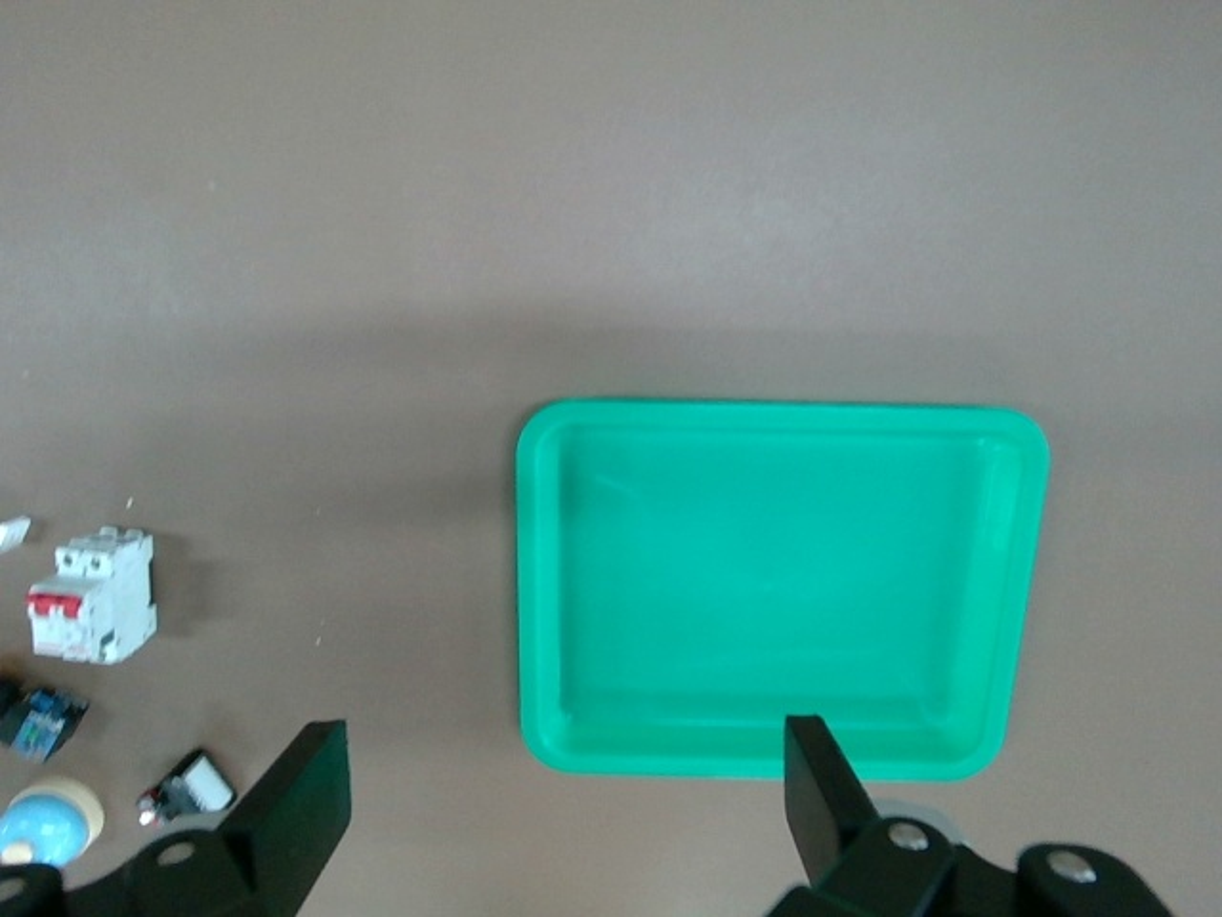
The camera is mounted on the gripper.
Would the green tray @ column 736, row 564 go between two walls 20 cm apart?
nope

